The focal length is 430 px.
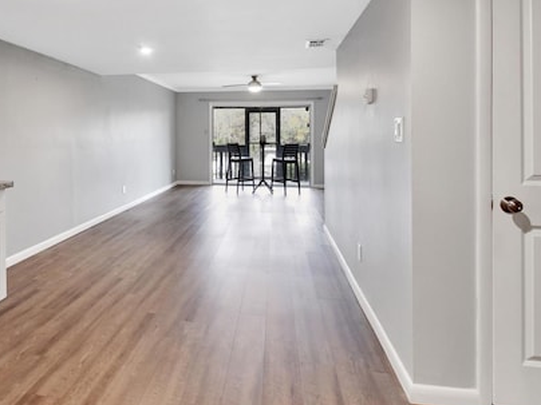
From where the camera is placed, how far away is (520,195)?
1.99 m

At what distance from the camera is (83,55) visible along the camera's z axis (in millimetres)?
4257

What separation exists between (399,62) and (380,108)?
441mm

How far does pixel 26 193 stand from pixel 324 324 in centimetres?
311

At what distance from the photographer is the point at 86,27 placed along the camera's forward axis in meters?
3.18

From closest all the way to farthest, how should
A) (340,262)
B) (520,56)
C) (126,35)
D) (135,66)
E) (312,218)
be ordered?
(520,56)
(126,35)
(340,262)
(135,66)
(312,218)

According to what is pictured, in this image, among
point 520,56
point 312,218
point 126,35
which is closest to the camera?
point 520,56

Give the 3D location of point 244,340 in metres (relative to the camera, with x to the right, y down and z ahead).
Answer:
(-0.16, 0.81, 2.58)

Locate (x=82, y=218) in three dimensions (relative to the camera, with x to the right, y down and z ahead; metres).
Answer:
(-2.39, 0.21, 5.25)

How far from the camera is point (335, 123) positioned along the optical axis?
4.53 m

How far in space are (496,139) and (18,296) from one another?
10.4 ft

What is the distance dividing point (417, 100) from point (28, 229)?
3752 millimetres

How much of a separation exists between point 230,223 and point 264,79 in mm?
3507

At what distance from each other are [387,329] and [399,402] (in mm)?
499

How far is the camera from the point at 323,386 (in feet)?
7.02

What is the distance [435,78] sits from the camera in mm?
1968

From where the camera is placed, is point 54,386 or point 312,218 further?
point 312,218

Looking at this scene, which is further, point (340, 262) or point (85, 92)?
point (85, 92)

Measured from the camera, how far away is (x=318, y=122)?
10301mm

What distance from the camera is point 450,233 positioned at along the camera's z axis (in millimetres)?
2032

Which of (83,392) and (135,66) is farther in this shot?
(135,66)

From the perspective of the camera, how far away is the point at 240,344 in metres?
2.52

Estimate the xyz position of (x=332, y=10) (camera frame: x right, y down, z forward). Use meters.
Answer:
(0.42, -1.33, 3.02)
